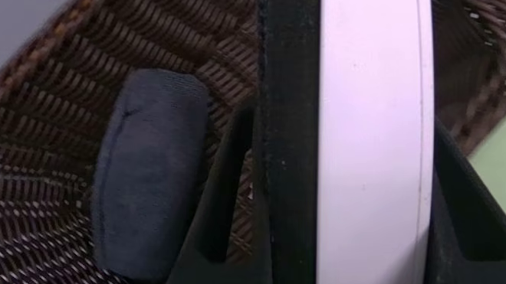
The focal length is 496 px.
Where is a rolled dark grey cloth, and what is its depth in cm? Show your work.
Location: (148, 173)
Edges: (126, 279), (173, 72)
Size in pixels = sqrt((173 - 126)**2 + (279 - 72)**2) = 212 px
True size ~ 12.3 cm
Distance = focal length * true size / size in pixels = 496 * 12.3 / 212 = 28.8 cm
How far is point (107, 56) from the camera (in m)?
0.294
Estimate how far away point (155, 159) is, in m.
0.288
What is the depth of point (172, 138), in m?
0.290
